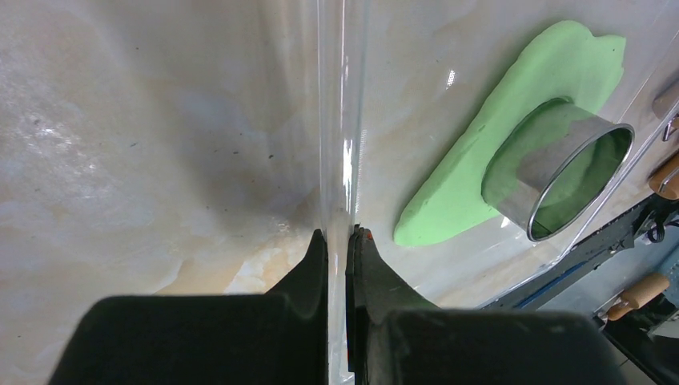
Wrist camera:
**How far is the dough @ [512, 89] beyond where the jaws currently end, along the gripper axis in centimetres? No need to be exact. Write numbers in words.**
five centimetres

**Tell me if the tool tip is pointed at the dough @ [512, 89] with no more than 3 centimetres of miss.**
no

